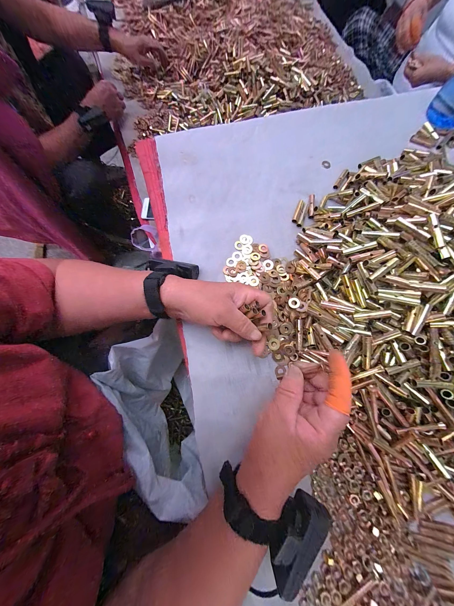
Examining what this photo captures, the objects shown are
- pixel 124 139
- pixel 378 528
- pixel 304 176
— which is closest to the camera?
pixel 378 528

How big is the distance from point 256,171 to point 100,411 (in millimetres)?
452

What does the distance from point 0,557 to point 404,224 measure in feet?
1.605

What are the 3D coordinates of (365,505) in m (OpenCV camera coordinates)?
(0.170, 0.249, 0.257)

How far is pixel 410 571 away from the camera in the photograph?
0.802ft

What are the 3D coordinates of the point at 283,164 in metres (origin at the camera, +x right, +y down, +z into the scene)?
(0.101, -0.250, 0.365)

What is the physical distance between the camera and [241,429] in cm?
27.4

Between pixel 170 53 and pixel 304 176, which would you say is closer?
pixel 304 176

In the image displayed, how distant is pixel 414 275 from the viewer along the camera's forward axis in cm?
26.2

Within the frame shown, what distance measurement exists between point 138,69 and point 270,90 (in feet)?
1.638

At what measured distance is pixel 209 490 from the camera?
25.4 centimetres

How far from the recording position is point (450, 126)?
411mm

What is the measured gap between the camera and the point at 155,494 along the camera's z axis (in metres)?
0.314

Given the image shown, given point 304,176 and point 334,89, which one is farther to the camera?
point 334,89

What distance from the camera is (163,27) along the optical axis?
2.344 feet

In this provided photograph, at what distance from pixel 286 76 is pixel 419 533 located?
976 mm

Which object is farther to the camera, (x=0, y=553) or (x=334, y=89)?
(x=334, y=89)

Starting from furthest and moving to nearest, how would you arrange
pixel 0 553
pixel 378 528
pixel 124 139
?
pixel 124 139 > pixel 378 528 > pixel 0 553

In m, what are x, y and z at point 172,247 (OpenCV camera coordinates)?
(-0.088, -0.089, 0.328)

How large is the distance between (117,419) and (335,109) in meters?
0.698

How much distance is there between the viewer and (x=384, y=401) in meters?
0.267

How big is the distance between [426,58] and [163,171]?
1.028 meters

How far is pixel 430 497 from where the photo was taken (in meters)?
0.269
